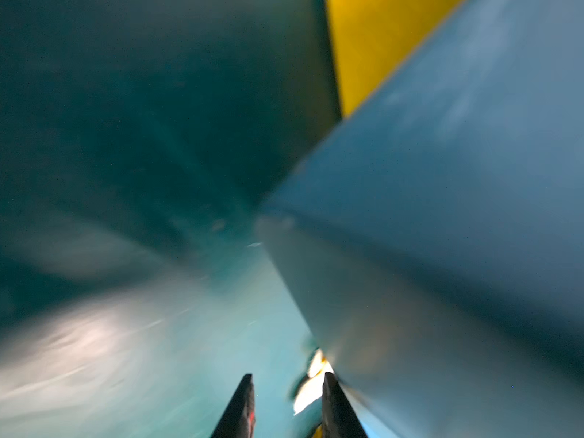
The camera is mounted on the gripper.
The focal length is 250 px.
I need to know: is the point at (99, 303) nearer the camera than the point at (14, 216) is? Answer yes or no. No.
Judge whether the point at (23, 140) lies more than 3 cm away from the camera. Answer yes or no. Yes.
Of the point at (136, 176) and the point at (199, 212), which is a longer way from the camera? The point at (199, 212).
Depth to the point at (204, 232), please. 10.9 cm.
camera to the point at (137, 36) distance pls 7.3 cm.
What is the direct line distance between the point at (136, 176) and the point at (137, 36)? 3.8 cm.
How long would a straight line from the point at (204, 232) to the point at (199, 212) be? 1.0 cm.
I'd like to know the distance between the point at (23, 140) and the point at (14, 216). 1.9 cm.
